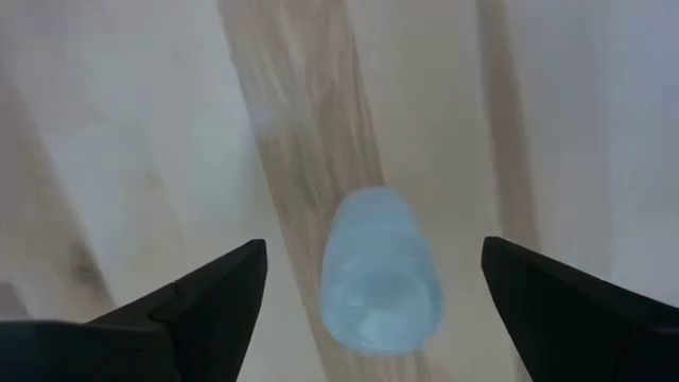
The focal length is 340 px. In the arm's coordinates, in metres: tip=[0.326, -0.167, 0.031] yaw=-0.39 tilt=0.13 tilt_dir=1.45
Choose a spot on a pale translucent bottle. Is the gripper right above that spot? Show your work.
Pale translucent bottle: pixel (380, 293)
Going straight down, the gripper lands at: (374, 254)
Offset right in the picture ≈ 0.000 m
Offset up in the picture ≈ 0.000 m
Picture right, in the arm's axes = (cos(yaw), sin(yaw)) = (cos(-0.39), sin(-0.39)) = (0.925, -0.380)
Picture up, in the arm's axes = (-sin(yaw), cos(yaw)) = (0.380, 0.925)
Move = offset right · picture right + offset up · picture up = 0.000 · (0.925, -0.380) + 0.000 · (0.380, 0.925) = (0.000, 0.000) m
Target = tip + move = (0.326, -0.167) + (0.000, 0.000) = (0.326, -0.167) m
Length of the move = √(0.000² + 0.000²) = 0.000 m
Lined up (within 0.02 m)? 0.000 < 0.02, so yes
